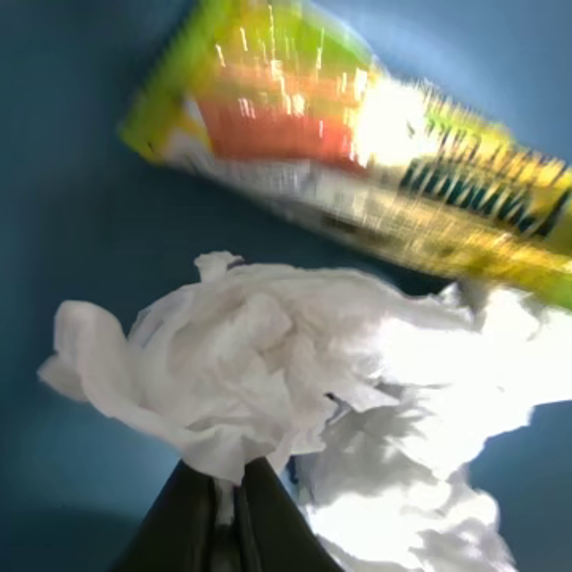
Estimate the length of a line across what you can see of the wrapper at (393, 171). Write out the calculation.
True size ≈ 5.1 cm
Endpoints: (361, 248), (430, 86)
Size in the image = √((430 - 361)² + (248 - 86)²) = 176 px
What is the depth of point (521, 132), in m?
0.143
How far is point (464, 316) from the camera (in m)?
0.121
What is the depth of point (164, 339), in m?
0.105
